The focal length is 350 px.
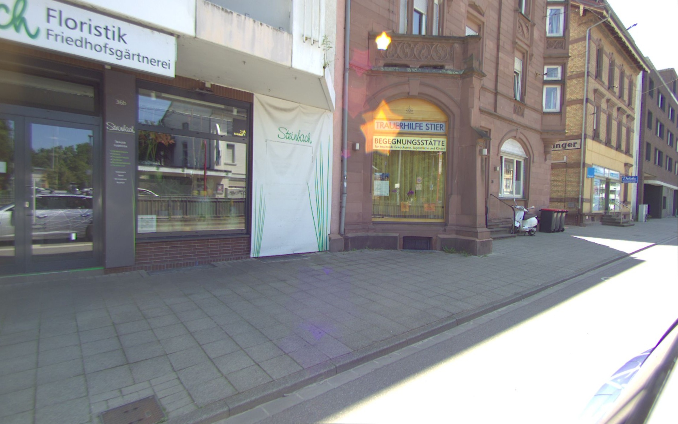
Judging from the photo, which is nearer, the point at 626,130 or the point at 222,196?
the point at 222,196

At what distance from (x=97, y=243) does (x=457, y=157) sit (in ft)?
27.0

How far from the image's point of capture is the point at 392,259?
7.80 meters

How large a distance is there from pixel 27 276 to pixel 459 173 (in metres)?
9.07

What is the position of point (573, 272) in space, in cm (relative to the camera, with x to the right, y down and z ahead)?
(520, 135, 763)

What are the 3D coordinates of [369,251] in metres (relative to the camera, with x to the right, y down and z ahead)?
(0.86, 1.02, 8.57)

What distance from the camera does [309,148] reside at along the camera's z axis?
26.3ft

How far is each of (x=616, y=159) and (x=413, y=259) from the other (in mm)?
26139

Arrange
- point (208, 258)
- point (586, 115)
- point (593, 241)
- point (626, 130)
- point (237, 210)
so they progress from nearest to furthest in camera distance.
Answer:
point (208, 258), point (237, 210), point (593, 241), point (586, 115), point (626, 130)

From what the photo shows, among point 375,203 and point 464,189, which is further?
point 375,203

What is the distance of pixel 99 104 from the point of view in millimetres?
5518

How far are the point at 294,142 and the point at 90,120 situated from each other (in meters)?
3.72

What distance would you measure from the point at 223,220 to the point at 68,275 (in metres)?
2.61

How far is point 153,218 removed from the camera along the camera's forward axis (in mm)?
6504

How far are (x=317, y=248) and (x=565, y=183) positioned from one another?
67.6 ft

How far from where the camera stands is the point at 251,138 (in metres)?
7.17

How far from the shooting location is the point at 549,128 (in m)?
16.4

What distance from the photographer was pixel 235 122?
6.81m

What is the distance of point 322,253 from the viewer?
26.4ft

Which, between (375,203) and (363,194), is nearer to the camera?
(363,194)

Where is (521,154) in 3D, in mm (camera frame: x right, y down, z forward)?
(8293, -2275, 15563)

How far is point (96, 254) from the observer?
556 cm

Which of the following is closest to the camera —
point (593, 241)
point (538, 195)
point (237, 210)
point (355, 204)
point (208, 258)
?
point (208, 258)
